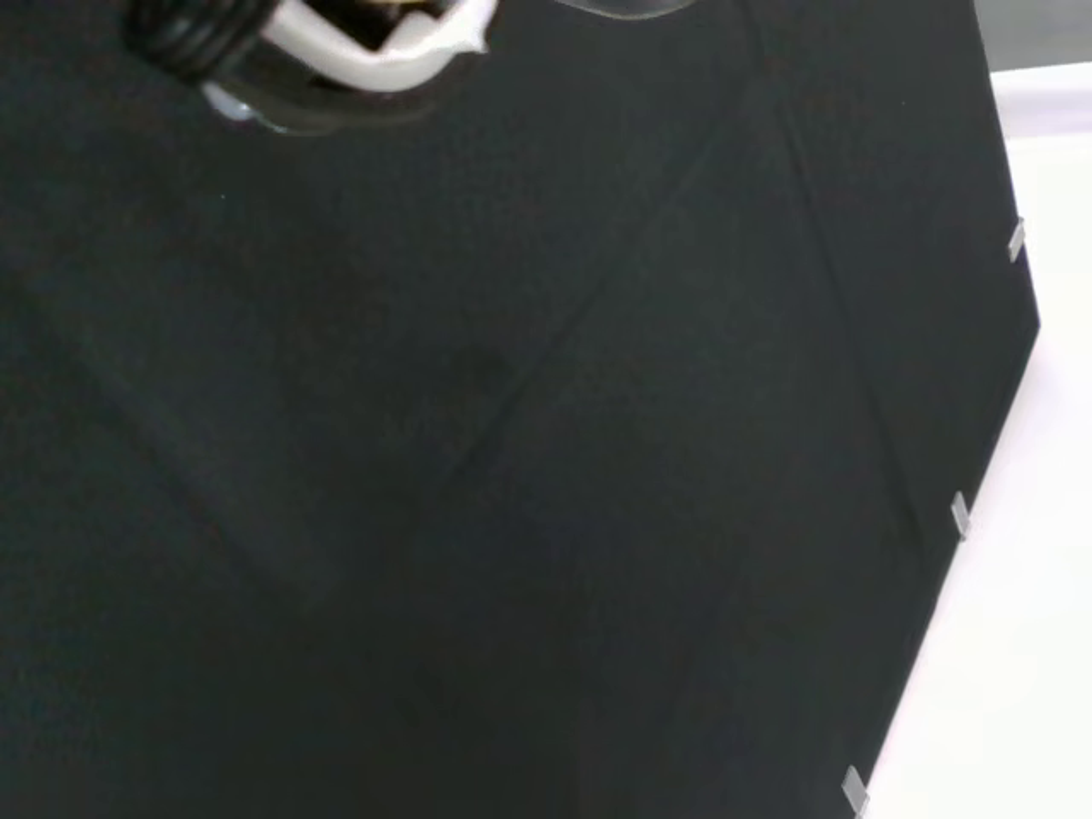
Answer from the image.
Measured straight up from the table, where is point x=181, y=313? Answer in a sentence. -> Point x=181, y=313 is 0 cm above the table.
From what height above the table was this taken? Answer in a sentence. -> The camera is 30 cm above the table.
